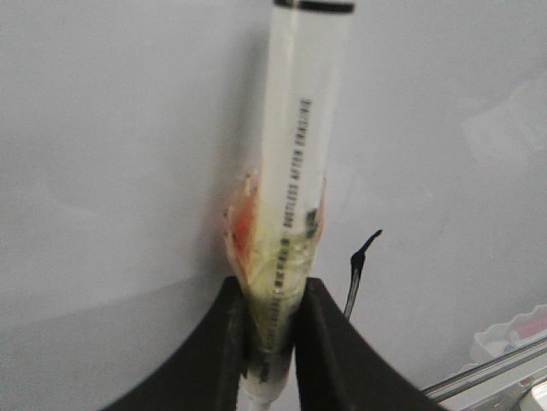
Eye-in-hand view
[request] For my depth test, please say which of the surface at (285, 334) and the surface at (114, 332) is the farther object.
[reply] The surface at (114, 332)
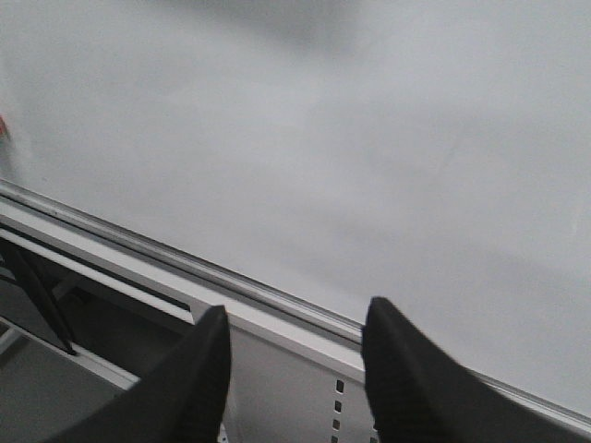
[request] For my depth test, please say which of the surface at (18, 347) and the surface at (99, 120) is the farther object.
[reply] The surface at (18, 347)
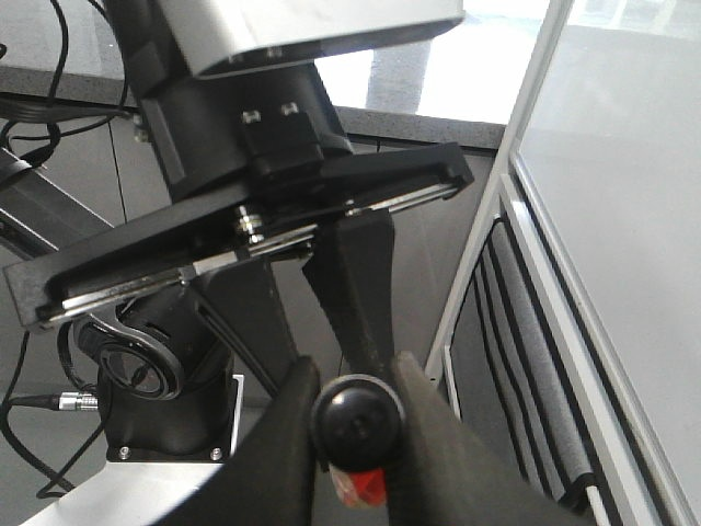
[request] For my depth test, please say which of the surface at (308, 228) and the surface at (621, 203) is the farther object.
[reply] The surface at (621, 203)
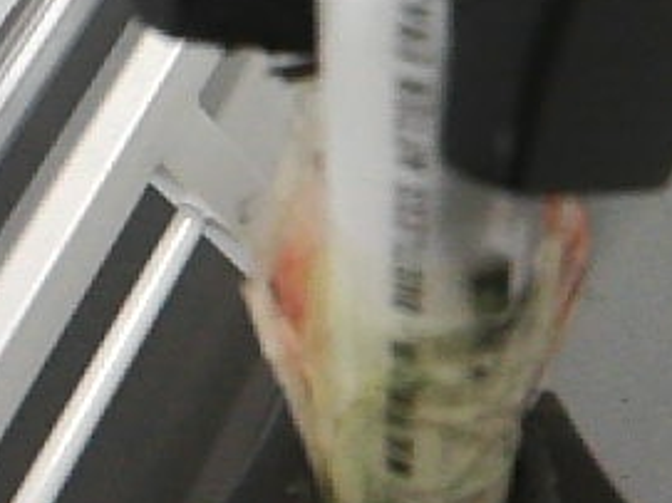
[request] For my depth test, please say which of the surface at (415, 278) and the surface at (626, 472) is the farther object.
[reply] The surface at (626, 472)
